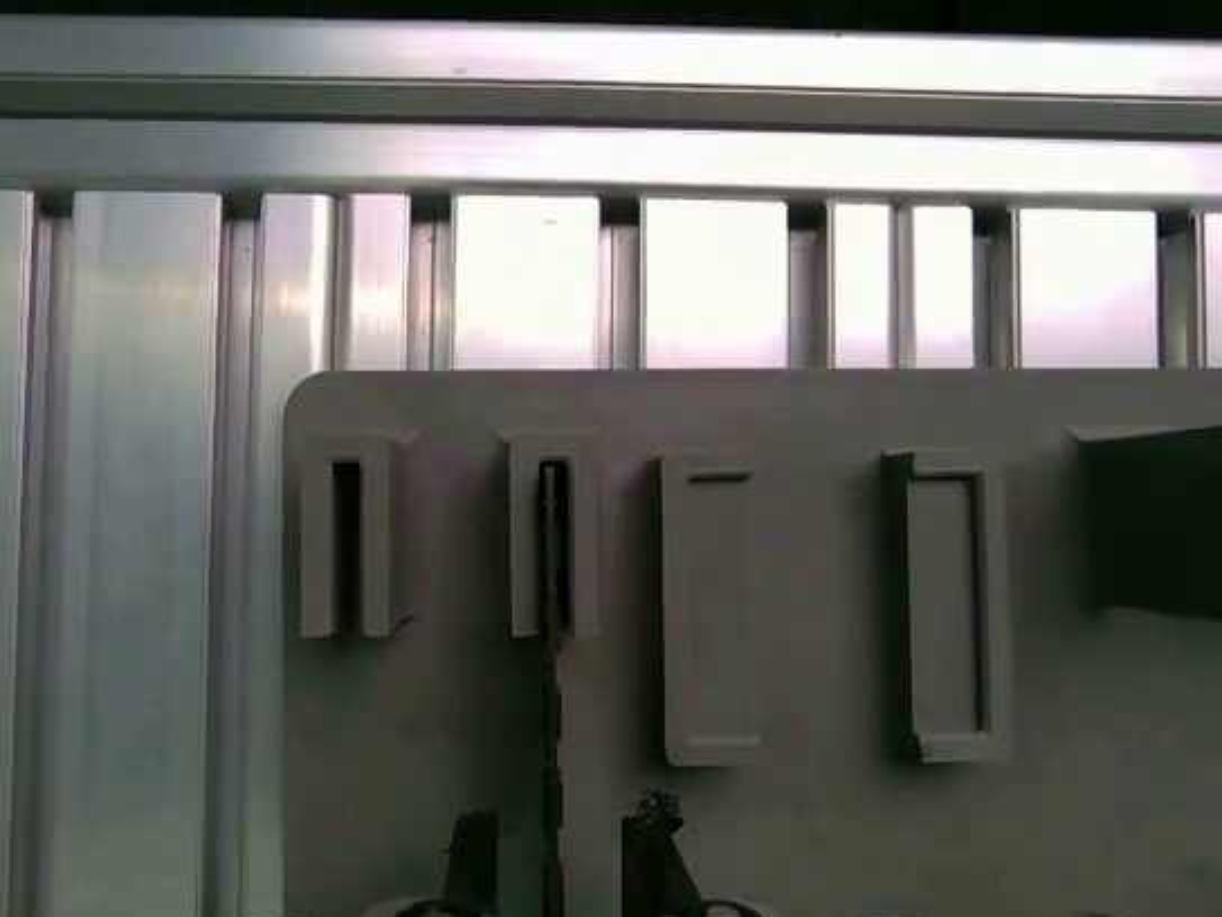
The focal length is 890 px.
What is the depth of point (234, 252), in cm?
18.5
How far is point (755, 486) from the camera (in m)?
0.176
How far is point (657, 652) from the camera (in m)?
0.175
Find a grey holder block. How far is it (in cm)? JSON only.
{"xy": [944, 511], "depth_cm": 16.8}
